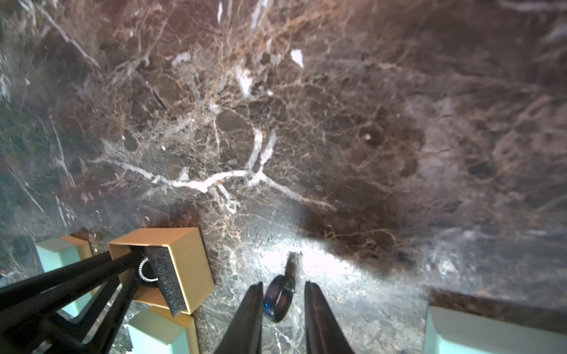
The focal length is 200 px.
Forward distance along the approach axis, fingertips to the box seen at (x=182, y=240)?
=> about 4.2 centimeters
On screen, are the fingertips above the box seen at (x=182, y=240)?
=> no
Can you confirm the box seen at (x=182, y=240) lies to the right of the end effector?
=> no
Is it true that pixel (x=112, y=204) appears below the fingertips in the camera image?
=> no
